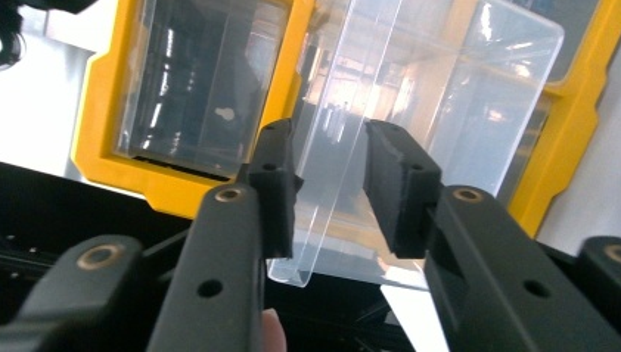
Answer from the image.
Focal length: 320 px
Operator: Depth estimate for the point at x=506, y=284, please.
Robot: 5.5 centimeters
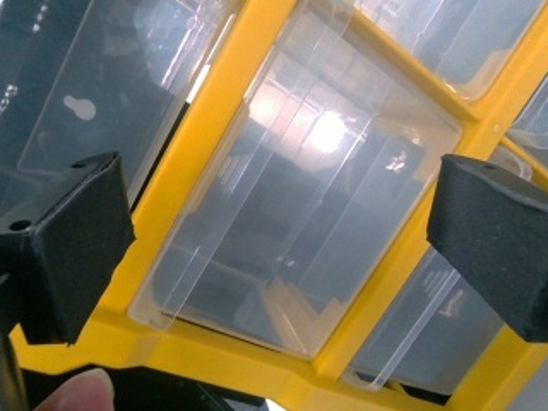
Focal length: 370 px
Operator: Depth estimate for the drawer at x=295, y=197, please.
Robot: 13.5 centimeters
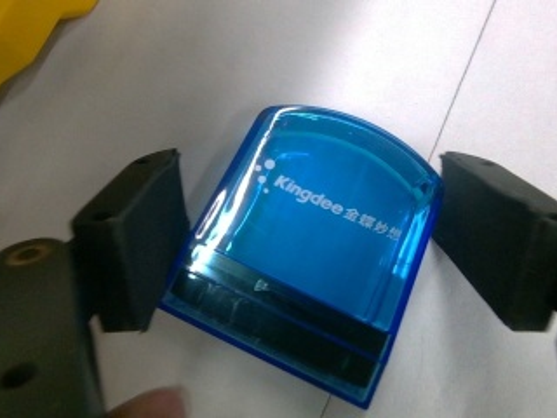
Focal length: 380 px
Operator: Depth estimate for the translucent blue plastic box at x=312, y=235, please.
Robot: 8.3 centimeters
